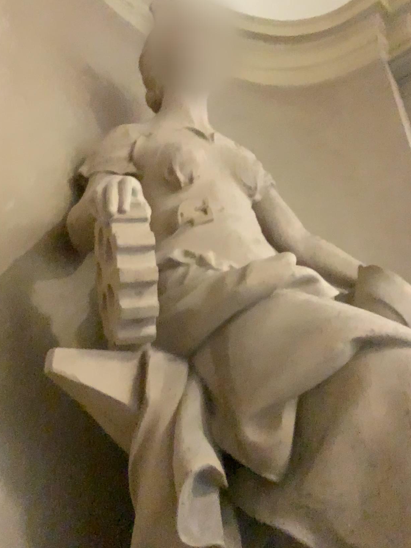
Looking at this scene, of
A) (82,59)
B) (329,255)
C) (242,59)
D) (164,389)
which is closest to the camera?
(164,389)

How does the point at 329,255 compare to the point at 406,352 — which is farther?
the point at 329,255

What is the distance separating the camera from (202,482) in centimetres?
141

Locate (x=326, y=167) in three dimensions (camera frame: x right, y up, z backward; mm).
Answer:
(861, 755, -3812)

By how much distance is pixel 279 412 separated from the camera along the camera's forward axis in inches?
56.6

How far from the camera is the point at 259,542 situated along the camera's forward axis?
60.7 inches

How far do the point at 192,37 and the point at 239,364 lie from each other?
182 cm

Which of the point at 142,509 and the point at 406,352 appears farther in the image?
the point at 142,509

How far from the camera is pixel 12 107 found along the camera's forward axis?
2.25m

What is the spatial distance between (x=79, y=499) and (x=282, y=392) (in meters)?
1.02

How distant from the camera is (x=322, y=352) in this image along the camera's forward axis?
141 centimetres

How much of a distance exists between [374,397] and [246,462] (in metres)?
0.41

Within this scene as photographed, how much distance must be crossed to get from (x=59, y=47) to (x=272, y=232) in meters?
1.44

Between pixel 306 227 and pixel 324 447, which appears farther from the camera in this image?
pixel 306 227

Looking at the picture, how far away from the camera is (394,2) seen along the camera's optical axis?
4.14 m

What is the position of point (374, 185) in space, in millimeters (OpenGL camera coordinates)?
(1155, 608, -3673)

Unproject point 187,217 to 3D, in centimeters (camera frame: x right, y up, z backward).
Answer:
(-7, 23, -221)

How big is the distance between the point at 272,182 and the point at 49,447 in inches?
76.2

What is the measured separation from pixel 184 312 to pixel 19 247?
30.9 inches

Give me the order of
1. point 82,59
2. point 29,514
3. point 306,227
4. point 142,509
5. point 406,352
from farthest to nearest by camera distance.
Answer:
point 306,227 > point 82,59 > point 29,514 > point 142,509 > point 406,352

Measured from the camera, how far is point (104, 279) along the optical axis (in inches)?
69.1

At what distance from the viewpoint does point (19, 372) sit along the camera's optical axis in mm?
1898

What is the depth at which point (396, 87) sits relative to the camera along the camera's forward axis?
3.93m
